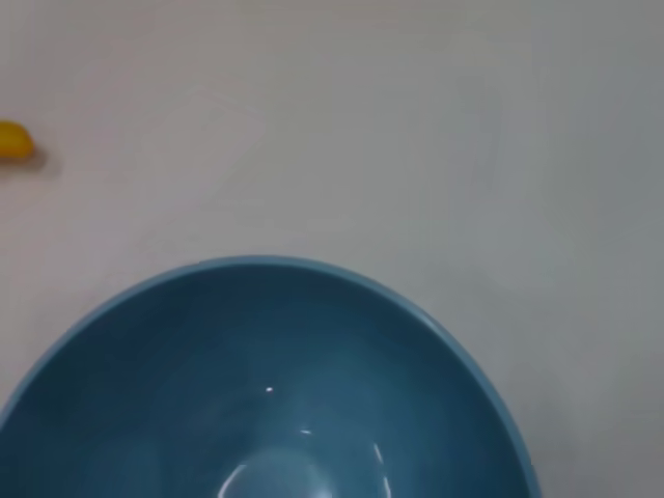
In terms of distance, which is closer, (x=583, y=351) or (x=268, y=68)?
(x=583, y=351)

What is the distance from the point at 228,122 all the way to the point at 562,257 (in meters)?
0.150

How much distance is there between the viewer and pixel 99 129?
0.282m

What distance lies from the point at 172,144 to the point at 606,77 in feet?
0.614

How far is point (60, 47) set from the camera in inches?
11.85

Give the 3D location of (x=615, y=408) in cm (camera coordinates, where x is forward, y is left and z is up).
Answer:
(22.3, -9.7, -5.5)

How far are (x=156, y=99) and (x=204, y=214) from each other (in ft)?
0.208

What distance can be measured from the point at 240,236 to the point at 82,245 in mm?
67

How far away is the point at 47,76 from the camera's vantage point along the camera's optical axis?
0.969 ft

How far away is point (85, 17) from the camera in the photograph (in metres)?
0.307

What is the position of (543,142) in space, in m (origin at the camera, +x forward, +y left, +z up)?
(0.258, -0.083, 0.044)

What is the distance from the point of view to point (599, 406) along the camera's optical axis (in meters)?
0.224

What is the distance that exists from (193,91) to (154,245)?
0.074m

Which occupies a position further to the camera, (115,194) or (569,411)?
(115,194)

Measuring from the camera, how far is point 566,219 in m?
0.245

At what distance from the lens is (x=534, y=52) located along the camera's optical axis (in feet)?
0.901

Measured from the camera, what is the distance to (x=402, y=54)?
281 mm

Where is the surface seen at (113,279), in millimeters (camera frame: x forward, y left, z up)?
(257, 92, -12)

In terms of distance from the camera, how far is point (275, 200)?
0.856 feet

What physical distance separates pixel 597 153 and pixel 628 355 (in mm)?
81
